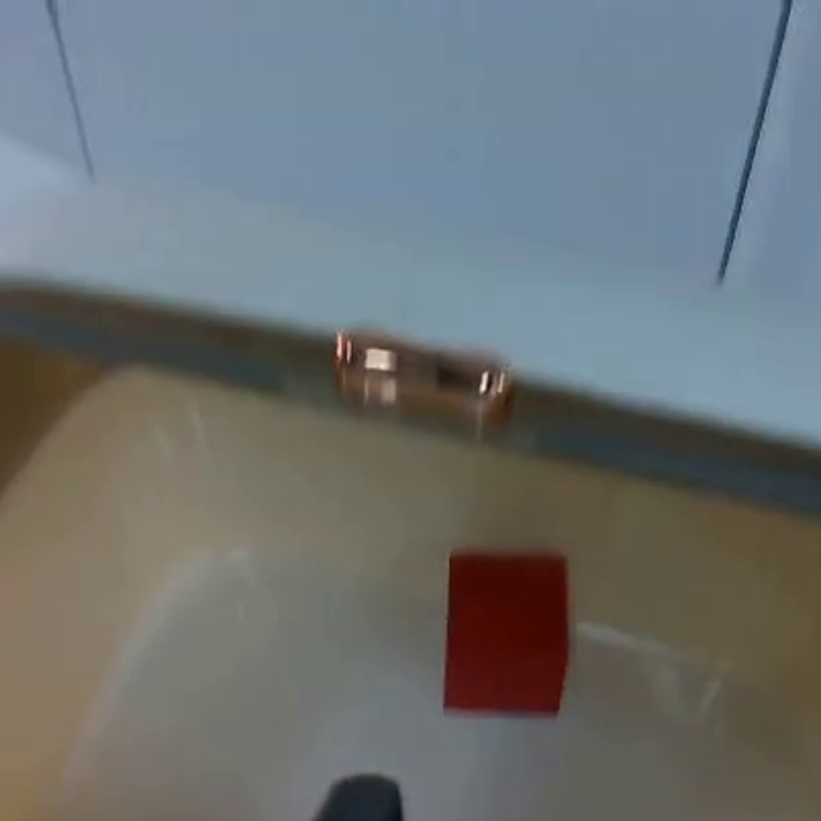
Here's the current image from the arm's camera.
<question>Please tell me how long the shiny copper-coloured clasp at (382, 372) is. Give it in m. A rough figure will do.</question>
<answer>0.04 meters.</answer>
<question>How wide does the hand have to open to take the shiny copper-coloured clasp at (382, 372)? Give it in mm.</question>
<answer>16 millimeters.</answer>
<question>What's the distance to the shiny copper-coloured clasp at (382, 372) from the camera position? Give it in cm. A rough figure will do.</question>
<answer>30 centimeters.</answer>
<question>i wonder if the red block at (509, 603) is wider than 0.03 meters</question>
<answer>Yes.</answer>
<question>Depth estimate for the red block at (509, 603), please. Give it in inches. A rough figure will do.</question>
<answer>21 inches.</answer>
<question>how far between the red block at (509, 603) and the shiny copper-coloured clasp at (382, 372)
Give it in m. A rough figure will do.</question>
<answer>0.25 meters.</answer>
